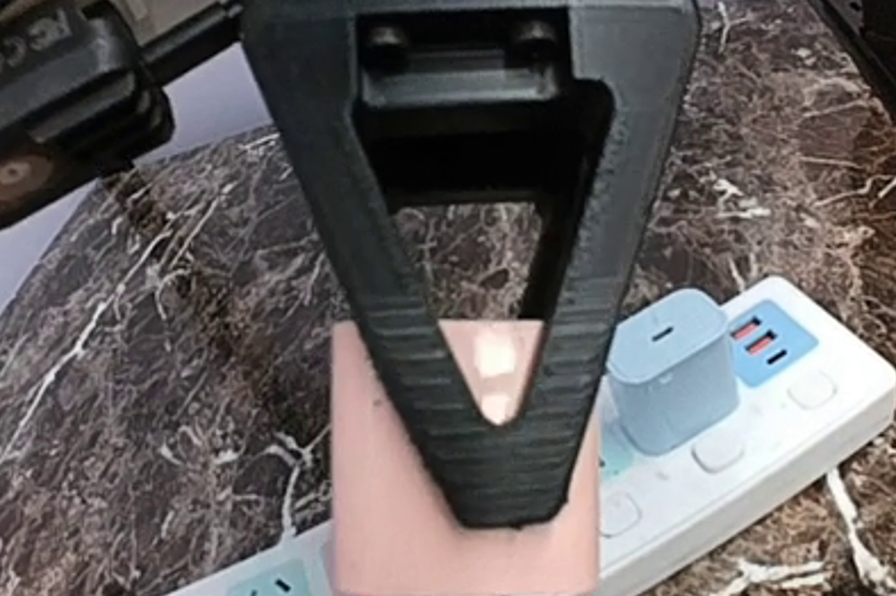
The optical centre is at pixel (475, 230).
<question>What is the position of the light blue plug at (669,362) expressed in the camera frame? Axes: x right, y down, z forward. Answer in mm.</question>
<answer>(61, 42, 240)</answer>
